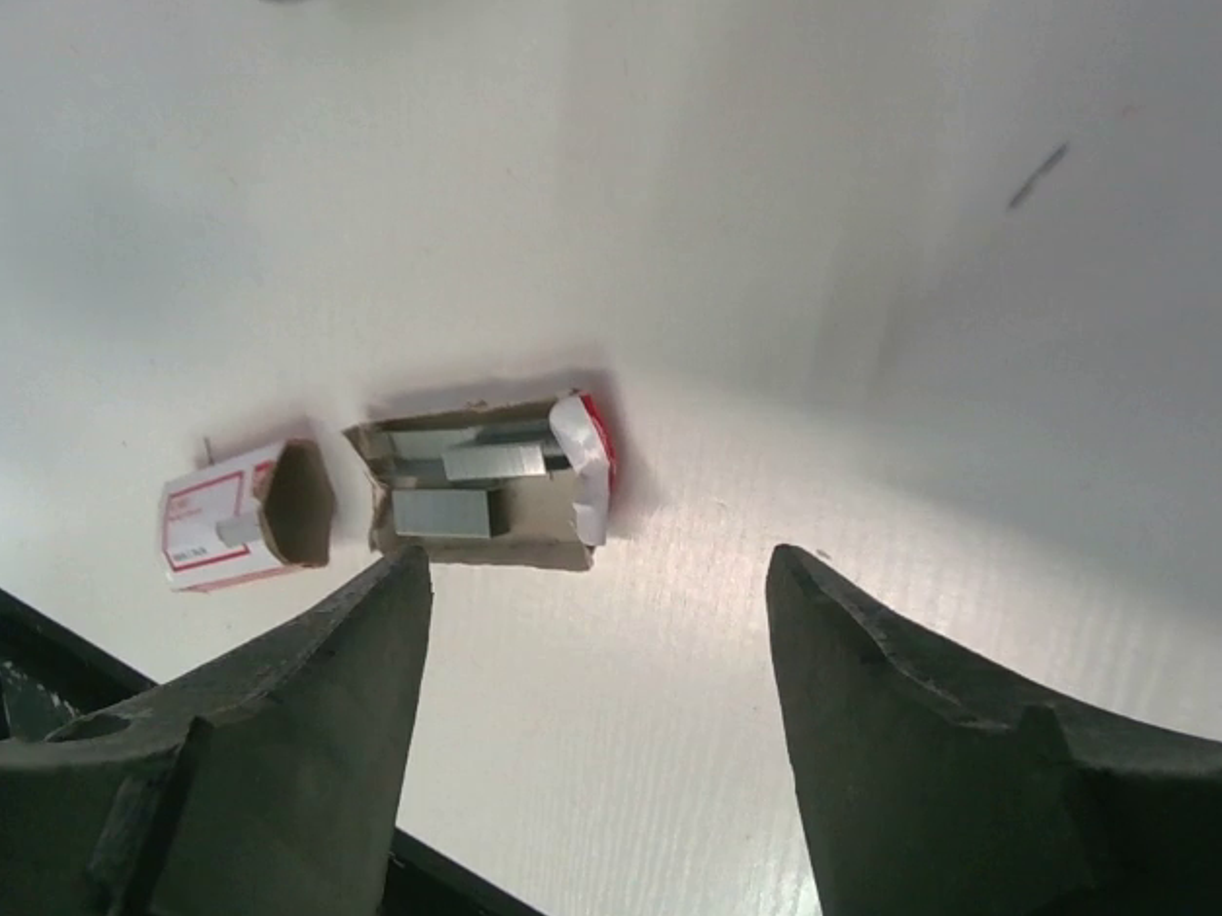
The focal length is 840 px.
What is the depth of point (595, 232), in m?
0.19
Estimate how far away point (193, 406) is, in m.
0.28
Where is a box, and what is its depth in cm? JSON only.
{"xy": [246, 507], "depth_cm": 24.4}
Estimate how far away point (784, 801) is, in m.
0.20
